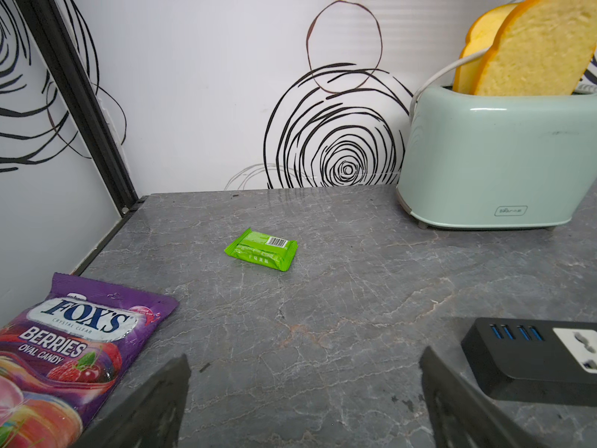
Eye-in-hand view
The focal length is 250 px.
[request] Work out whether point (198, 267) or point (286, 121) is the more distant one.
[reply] Point (286, 121)
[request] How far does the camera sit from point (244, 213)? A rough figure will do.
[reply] 411 mm
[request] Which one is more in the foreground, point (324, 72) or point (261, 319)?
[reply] Point (261, 319)
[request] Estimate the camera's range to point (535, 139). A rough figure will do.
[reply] 272 mm
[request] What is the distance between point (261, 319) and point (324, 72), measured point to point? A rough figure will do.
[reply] 368 mm
